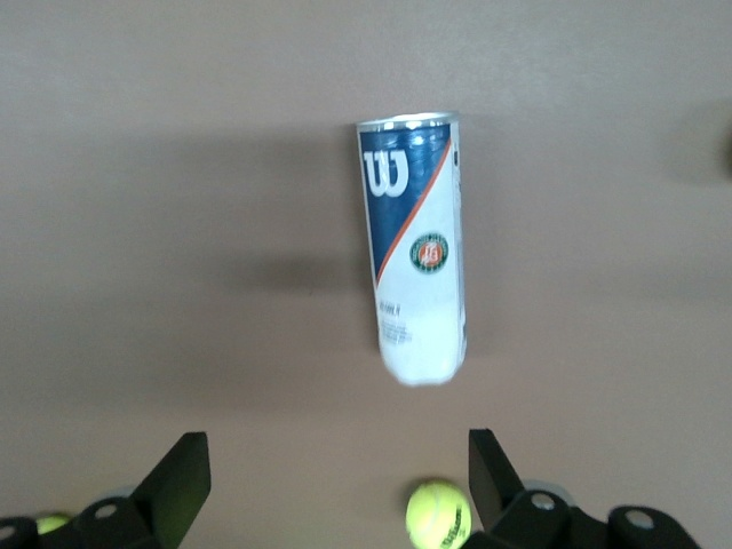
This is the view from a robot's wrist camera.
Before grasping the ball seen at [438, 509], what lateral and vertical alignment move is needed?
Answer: About 8.4 cm to the right and 20.9 cm down.
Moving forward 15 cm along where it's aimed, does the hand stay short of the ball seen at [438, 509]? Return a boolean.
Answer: true
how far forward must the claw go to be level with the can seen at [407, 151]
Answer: Still 14.6 cm.
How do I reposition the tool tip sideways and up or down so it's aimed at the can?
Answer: Roughly 3.8 cm to the right and 12.7 cm up.
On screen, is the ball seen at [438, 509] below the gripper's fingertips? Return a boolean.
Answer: True.
